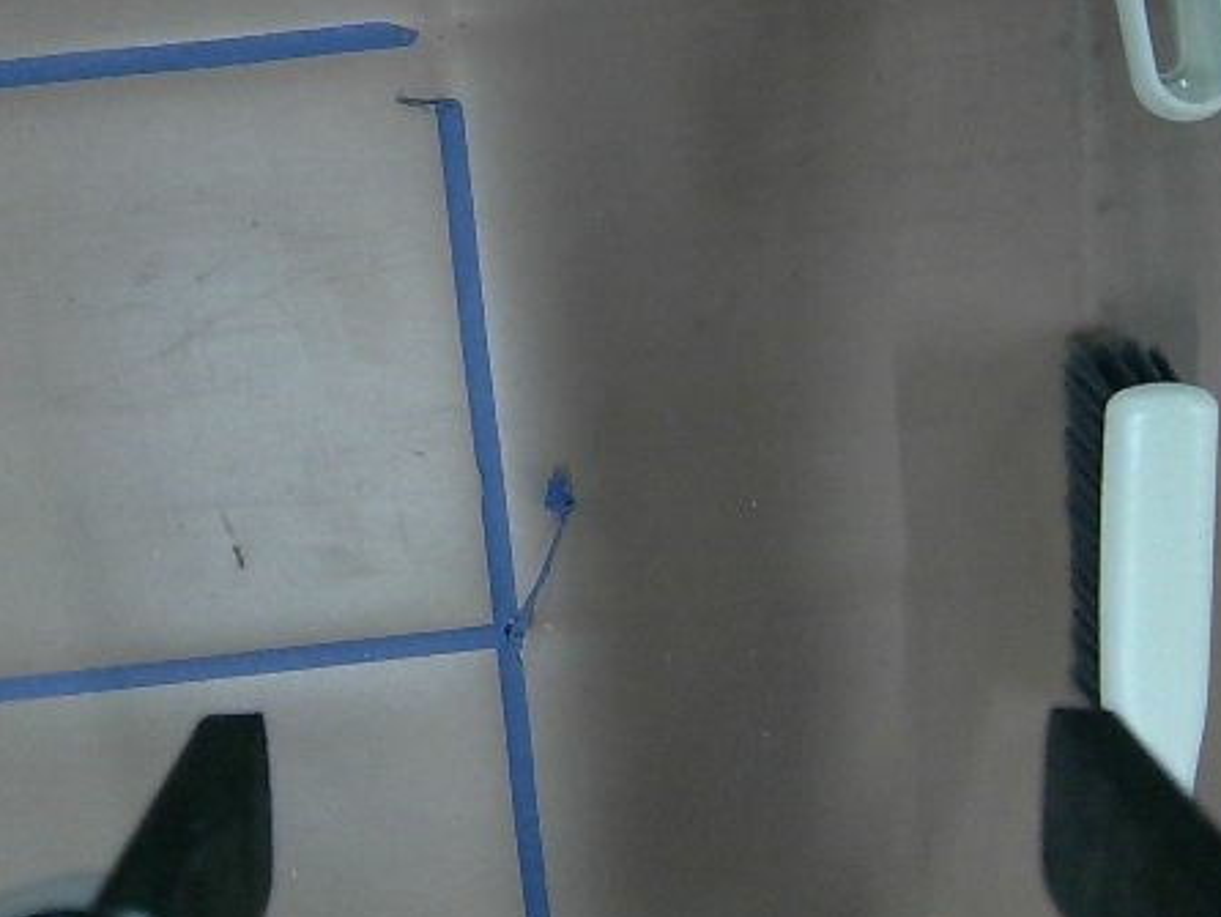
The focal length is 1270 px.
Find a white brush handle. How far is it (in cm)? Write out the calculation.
Pixel: (1159, 428)
Edges: (1101, 584), (1210, 587)
Apparent span = √((1210 - 1101)² + (587 - 584)²) = 109 px
Actual span ≈ 3.8 cm
Distance from the camera = focal length × actual span / apparent span = 1270 × 3.8 / 109 = 44.3 cm
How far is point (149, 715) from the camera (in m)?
0.509
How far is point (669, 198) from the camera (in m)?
0.482
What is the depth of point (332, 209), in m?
0.480
